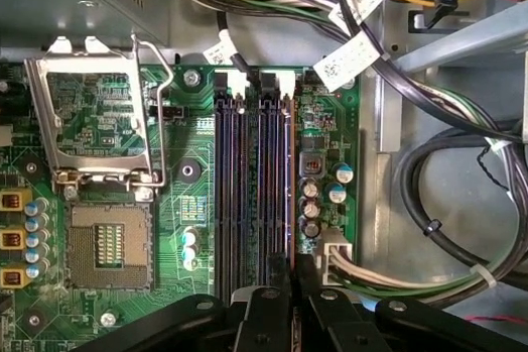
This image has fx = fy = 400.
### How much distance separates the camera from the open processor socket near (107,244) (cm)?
19 centimetres

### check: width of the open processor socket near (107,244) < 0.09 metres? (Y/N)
Y

